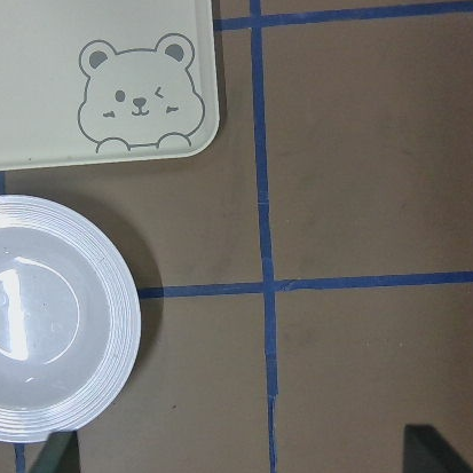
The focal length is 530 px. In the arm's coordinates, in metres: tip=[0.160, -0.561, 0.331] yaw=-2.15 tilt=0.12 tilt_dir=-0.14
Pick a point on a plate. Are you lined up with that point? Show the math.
Plate: at (18, 305)
Where the gripper would land: (231, 308)
Offset right in the image: about -0.200 m
Offset up in the image: about 0.008 m
Image right, in the arm's axes = (cos(yaw), sin(yaw)) = (cos(-2.15), sin(-2.15)) = (-0.547, -0.837)
Image up, in the arm's axes = (-sin(yaw), cos(yaw)) = (0.837, -0.547)
Move = offset right * image right + offset up * image up = -0.200 * (-0.547, -0.837) + 0.008 * (0.837, -0.547) = (0.116, 0.163) m
Goal = tip + move = (0.160, -0.561) + (0.116, 0.163) = (0.276, -0.398) m
Length of the move = sqrt(0.116^2 + 0.163^2) = 0.200 m
Lined up (within 0.02 m)? 0.200 >= 0.02, so no
